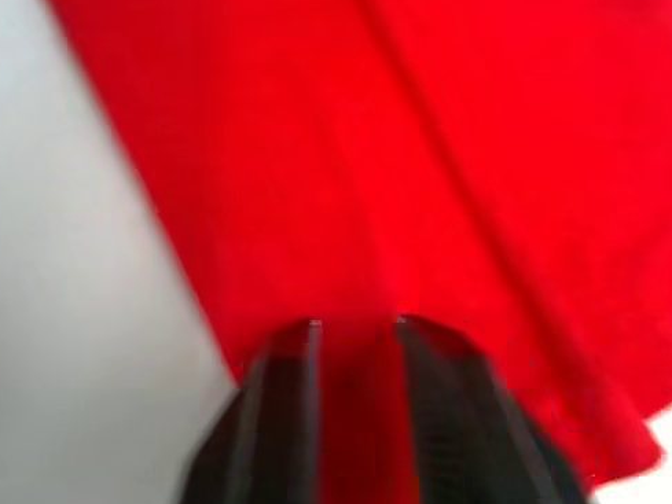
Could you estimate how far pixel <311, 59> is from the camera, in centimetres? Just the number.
11.0
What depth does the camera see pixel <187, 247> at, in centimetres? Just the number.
10.0
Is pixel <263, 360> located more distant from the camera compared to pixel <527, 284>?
nope
